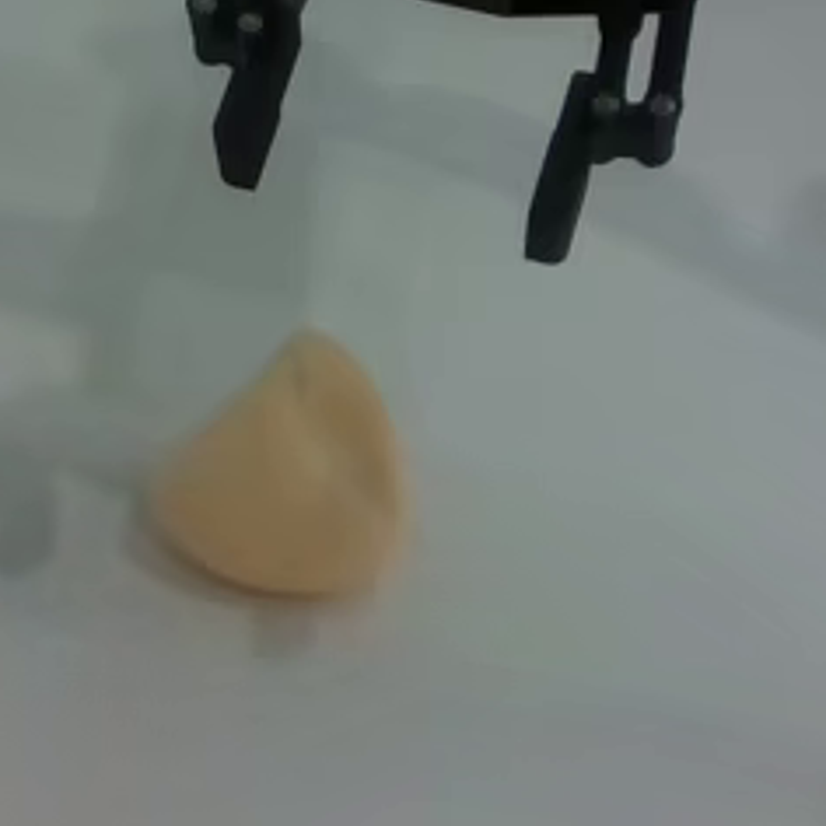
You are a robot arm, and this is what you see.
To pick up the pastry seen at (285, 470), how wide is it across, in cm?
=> About 5.5 cm
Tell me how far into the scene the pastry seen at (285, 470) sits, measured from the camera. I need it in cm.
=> About 46.3 cm
